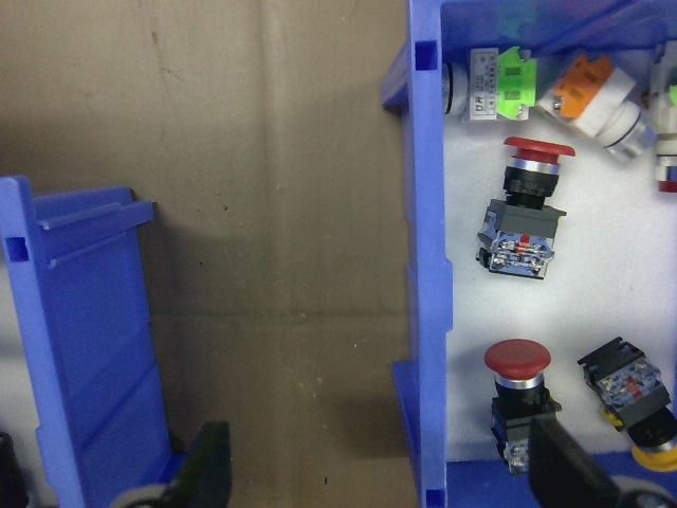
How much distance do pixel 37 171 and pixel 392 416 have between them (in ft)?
0.969

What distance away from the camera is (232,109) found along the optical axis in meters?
0.312

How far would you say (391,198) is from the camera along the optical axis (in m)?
0.324

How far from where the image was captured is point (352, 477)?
0.367 metres

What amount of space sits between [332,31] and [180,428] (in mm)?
294

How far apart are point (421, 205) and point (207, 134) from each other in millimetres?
189

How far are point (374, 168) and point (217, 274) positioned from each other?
12.9cm

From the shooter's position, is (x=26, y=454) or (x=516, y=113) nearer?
(x=516, y=113)

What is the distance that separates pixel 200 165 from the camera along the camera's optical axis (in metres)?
0.320

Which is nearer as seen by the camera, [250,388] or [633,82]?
[633,82]

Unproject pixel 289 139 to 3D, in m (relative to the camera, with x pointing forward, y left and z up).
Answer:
(0.316, 0.035, 0.074)

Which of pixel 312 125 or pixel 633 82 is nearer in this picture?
pixel 633 82

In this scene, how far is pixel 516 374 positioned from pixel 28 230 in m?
0.266

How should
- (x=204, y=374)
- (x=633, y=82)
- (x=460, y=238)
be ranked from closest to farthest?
(x=633, y=82), (x=460, y=238), (x=204, y=374)

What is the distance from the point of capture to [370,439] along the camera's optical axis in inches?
14.18

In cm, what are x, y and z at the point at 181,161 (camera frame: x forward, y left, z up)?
(31.9, 10.5, 6.0)

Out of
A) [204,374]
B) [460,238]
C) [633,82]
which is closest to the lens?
[633,82]

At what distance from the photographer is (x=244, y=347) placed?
34.6 centimetres

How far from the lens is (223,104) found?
312 millimetres

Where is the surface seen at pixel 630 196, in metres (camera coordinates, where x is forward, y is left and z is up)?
(0.301, -0.178, 0.035)

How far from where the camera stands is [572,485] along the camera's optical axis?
0.118m

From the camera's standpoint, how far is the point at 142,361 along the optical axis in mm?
318
